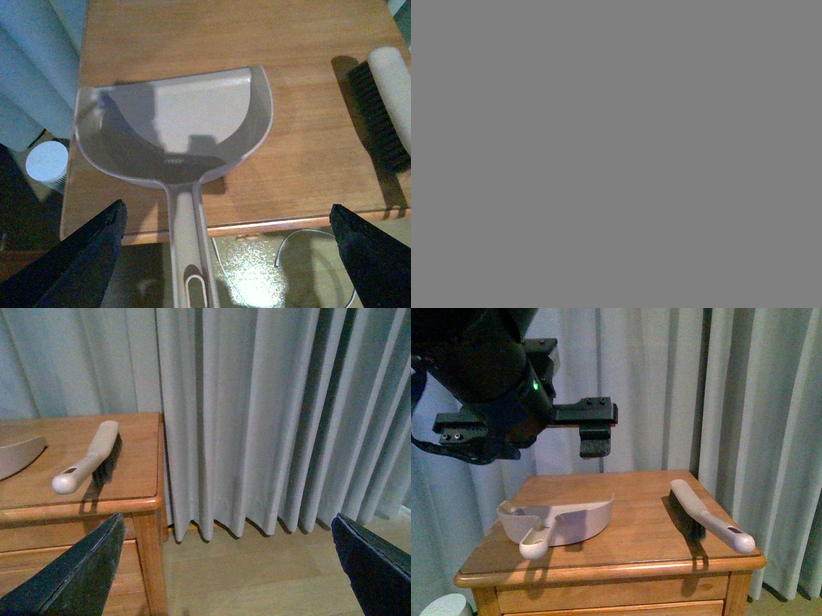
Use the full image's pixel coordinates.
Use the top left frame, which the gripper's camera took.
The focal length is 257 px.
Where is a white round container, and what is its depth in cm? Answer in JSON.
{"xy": [47, 163], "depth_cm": 66.4}
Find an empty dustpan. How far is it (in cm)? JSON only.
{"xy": [173, 128], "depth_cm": 32.9}
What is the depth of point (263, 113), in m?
0.30
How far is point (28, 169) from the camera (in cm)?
66.0
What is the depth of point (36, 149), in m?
0.68
